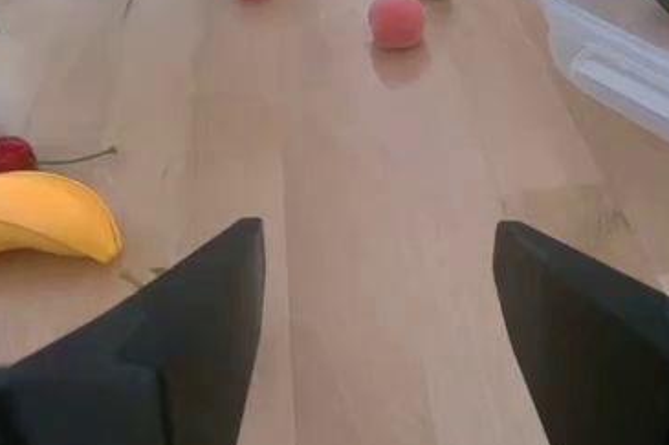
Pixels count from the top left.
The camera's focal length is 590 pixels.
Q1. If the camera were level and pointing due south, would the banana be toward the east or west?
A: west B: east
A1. B

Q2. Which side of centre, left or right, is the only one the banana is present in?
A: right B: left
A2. B

